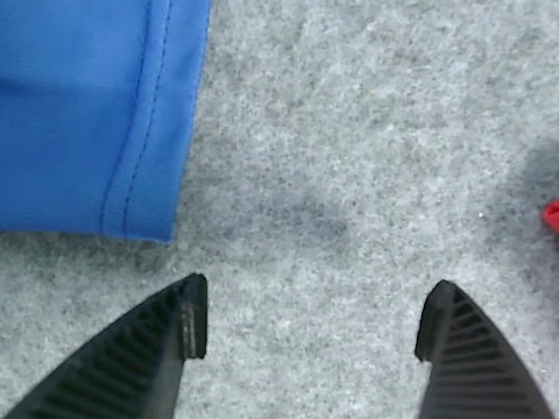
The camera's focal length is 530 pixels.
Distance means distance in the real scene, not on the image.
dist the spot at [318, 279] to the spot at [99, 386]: 3in.
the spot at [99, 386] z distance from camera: 4in.
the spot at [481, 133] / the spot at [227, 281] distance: 3in.
